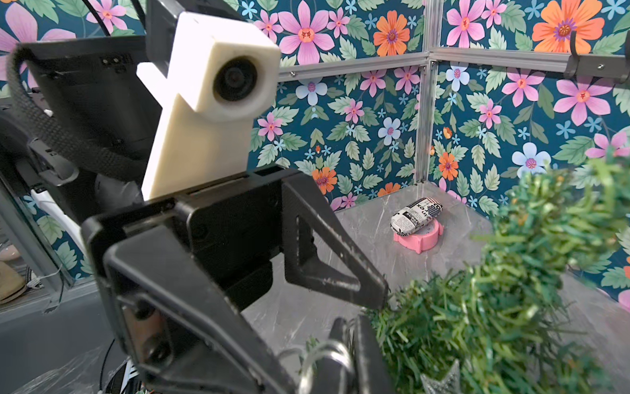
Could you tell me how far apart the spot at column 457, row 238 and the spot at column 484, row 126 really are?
Just about 11.5 in.

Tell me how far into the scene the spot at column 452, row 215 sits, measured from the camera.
It's 29.1 in away.

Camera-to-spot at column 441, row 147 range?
Roughly 33.0 in from the viewpoint.

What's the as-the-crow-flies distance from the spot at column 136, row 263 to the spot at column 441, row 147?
It's about 35.2 in.

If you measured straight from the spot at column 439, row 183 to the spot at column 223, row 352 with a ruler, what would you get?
Roughly 36.4 in.

